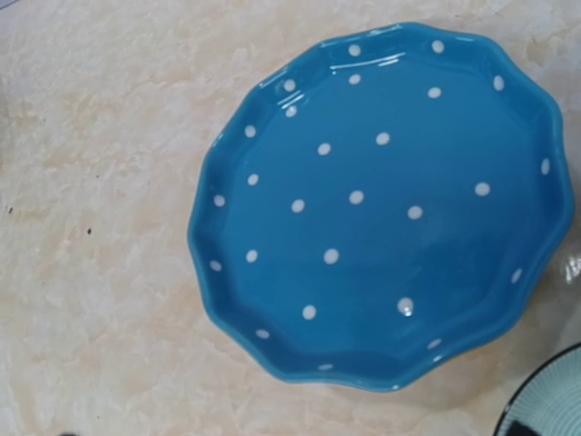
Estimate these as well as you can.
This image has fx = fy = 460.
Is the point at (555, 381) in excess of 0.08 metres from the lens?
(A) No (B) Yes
B
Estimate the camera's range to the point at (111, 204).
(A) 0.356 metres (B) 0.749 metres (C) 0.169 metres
A
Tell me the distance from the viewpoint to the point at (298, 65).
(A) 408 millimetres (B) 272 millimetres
B
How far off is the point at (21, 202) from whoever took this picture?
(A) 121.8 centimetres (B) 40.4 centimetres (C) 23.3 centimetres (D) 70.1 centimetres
B
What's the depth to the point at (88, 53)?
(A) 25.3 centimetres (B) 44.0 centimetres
B
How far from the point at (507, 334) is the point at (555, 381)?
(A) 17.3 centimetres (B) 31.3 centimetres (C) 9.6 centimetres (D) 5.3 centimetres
D
